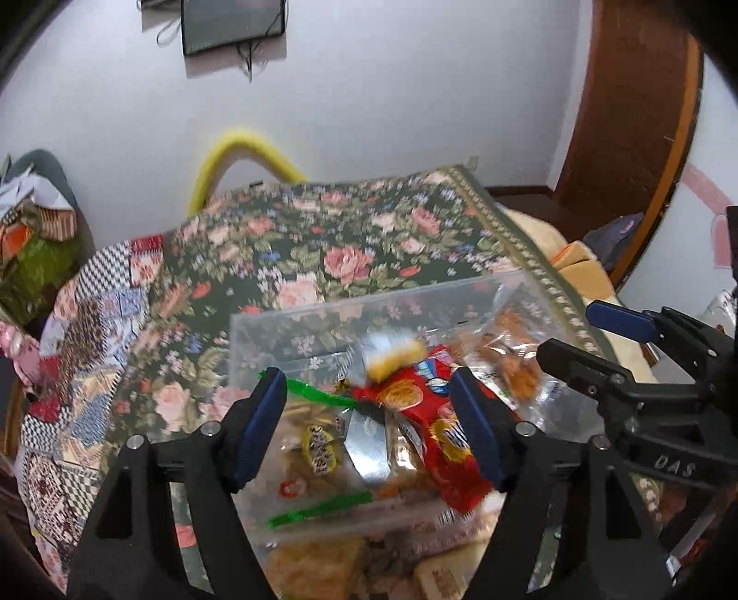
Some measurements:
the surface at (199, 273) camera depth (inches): 13
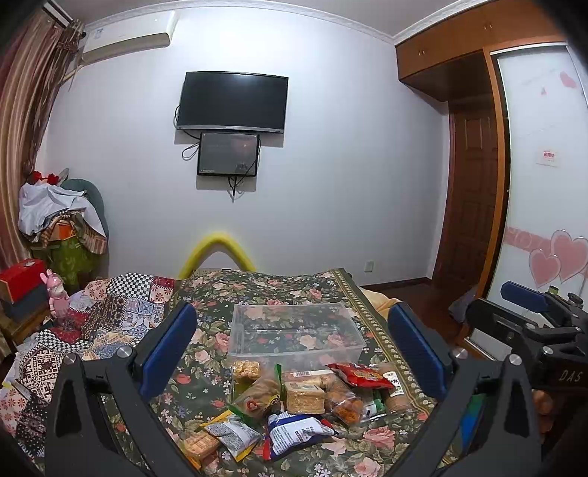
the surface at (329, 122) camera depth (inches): 61
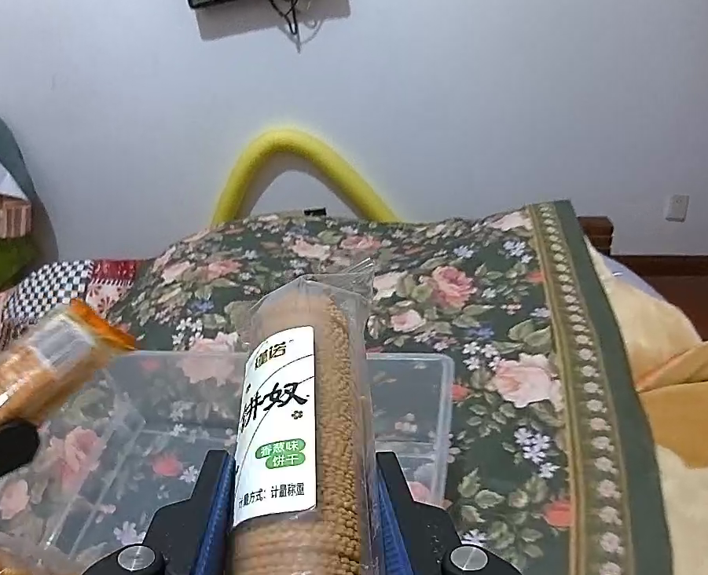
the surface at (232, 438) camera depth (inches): 13
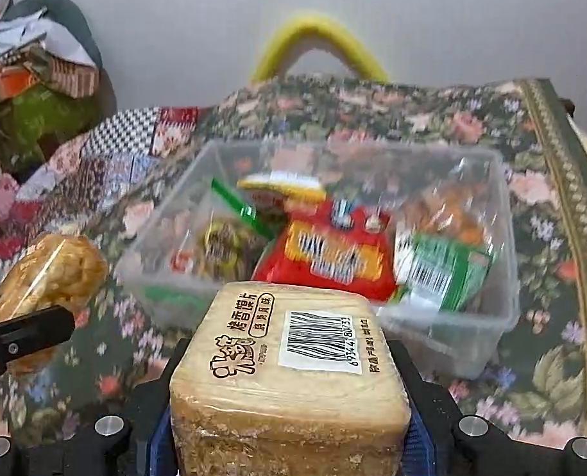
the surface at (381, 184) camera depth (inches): 13
